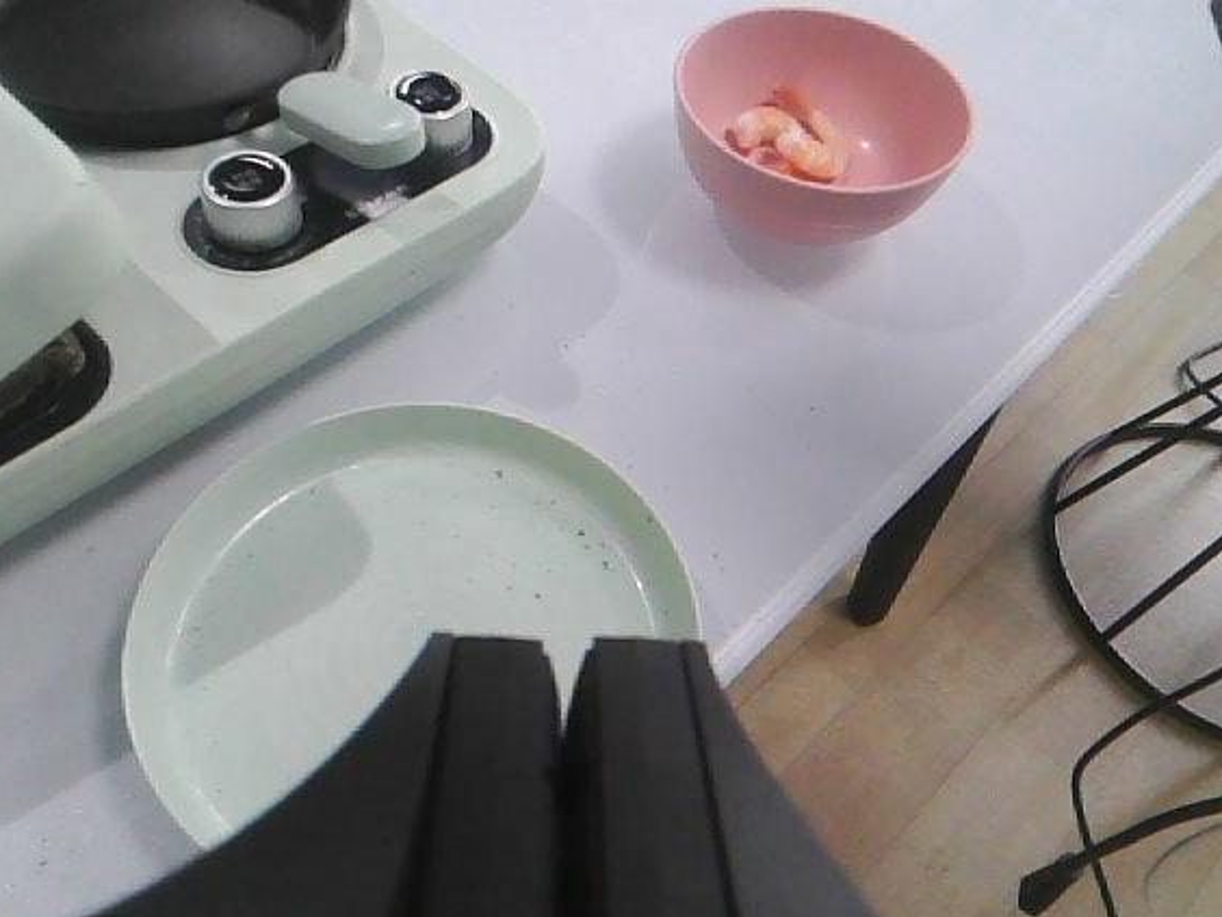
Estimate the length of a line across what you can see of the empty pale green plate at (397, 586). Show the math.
Physical size ≈ 18.0 cm
Edge pixels: (122, 690), (631, 488)
Size in the image = √((631 - 122)² + (690 - 488)²) = 548 px
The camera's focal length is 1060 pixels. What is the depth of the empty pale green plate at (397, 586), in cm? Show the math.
Distance from the camera = focal length · physical size / size in the image = 1060 · 18.0 / 548 = 34.8 cm
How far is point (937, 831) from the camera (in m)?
1.130
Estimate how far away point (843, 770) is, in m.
1.161
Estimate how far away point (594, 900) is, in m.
0.073
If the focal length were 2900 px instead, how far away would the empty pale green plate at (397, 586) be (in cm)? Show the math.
Distance from the camera = focal length · physical size / size in the image = 2900 · 18.0 / 548 = 95.3 cm
